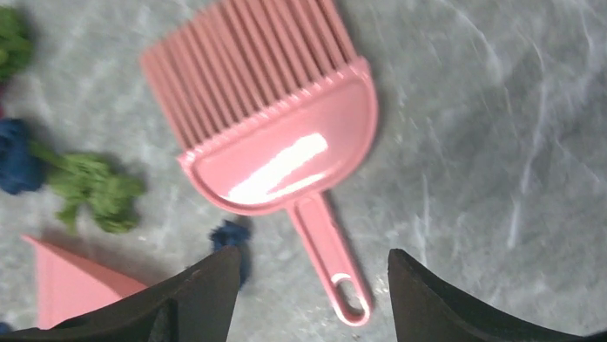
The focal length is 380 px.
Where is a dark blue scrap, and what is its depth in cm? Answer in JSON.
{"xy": [10, 163], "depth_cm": 22.8}
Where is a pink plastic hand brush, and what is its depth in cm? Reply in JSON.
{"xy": [258, 73], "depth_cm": 20.5}
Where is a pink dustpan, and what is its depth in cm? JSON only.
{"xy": [78, 285], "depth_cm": 27.4}
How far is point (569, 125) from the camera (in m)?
0.175
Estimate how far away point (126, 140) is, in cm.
23.8
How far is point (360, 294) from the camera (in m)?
0.216
